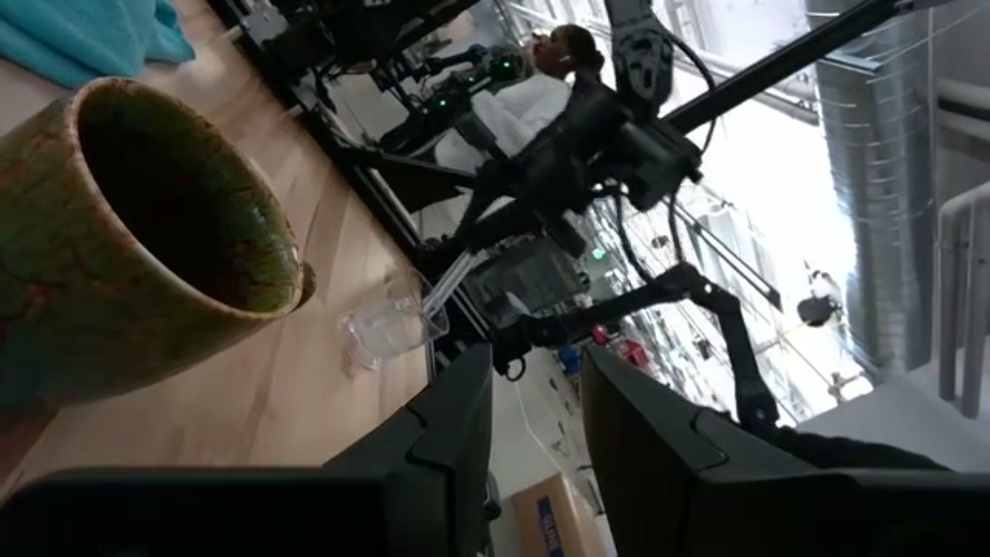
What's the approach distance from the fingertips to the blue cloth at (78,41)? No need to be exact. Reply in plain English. About 25 cm along the axis.
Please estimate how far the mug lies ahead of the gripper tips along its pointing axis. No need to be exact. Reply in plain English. Approx. 4 cm.
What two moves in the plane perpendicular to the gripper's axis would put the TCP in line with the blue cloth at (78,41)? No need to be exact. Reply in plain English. The gripper should go 28 cm left and 9 cm up.
